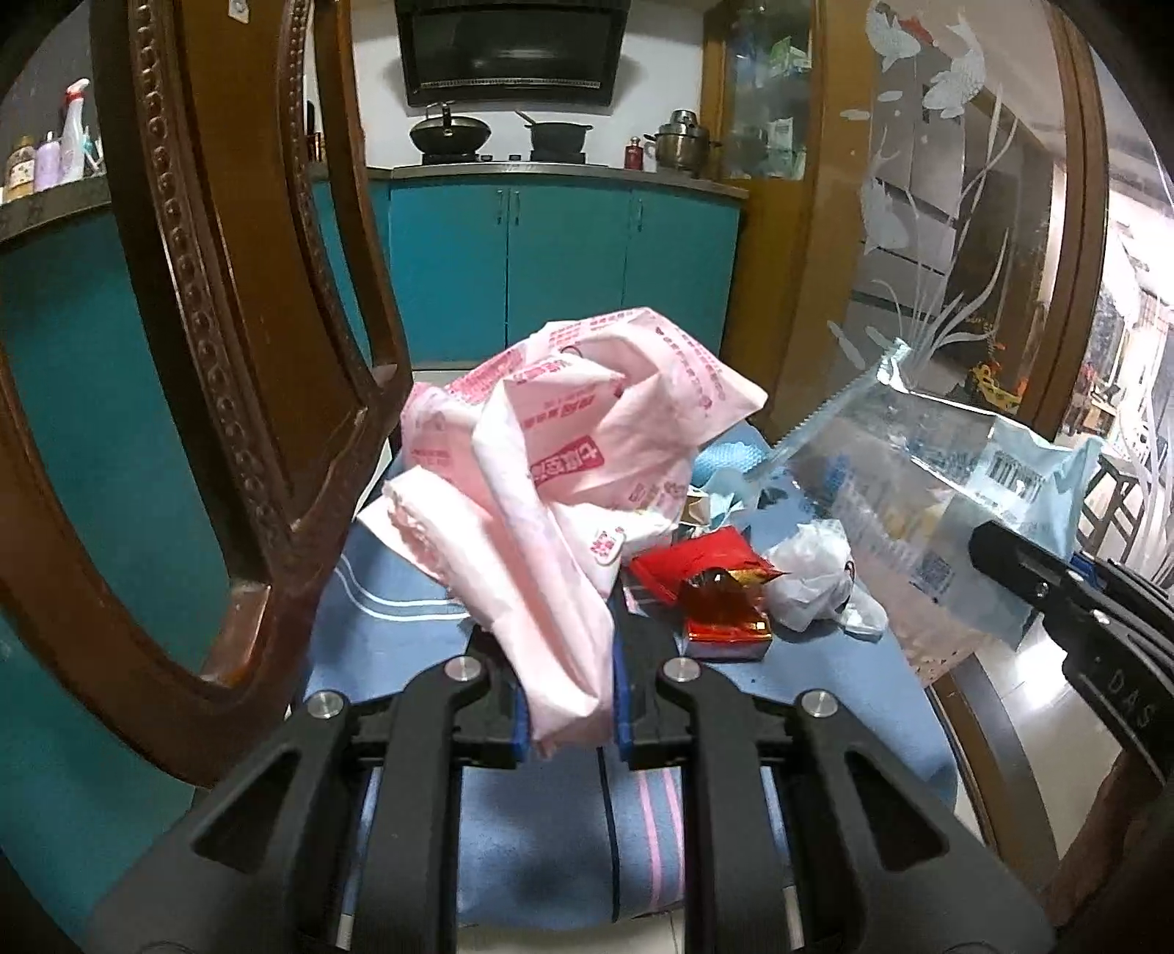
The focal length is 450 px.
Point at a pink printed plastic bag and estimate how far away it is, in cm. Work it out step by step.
Pixel: (552, 461)
Opposite edges: (403, 439), (640, 550)
Size in the image = √((640 - 403)² + (550 - 439)²) = 262 px
True size ≈ 6.9 cm
Distance from the camera = focal length · true size / size in the image = 450 · 6.9 / 262 = 11.9 cm
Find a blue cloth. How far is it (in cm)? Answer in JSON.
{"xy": [536, 846], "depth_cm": 16.5}
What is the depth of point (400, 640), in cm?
26.7
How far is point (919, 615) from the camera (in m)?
0.273
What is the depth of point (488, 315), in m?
1.559
